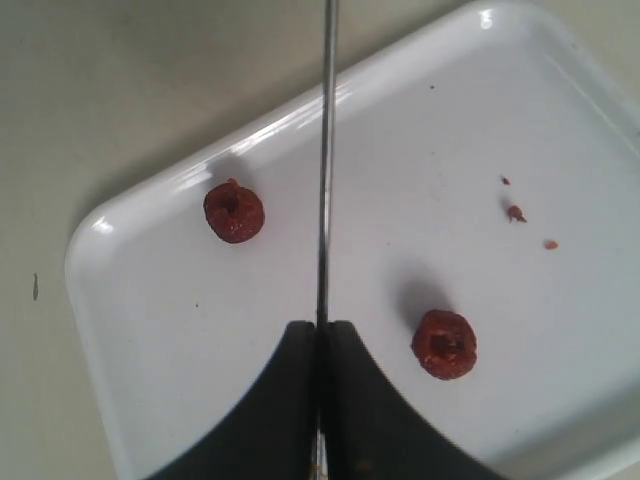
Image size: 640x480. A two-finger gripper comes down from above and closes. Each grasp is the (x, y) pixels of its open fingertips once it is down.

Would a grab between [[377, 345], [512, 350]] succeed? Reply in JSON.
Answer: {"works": true}

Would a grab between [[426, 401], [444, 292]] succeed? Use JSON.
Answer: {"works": true}

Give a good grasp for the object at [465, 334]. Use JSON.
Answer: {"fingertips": [[386, 329], [507, 367]]}

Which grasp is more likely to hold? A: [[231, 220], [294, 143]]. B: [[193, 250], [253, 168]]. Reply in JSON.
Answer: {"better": "B", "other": "finger_hits_object"}

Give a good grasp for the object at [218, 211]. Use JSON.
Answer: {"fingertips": [[206, 258], [274, 181]]}

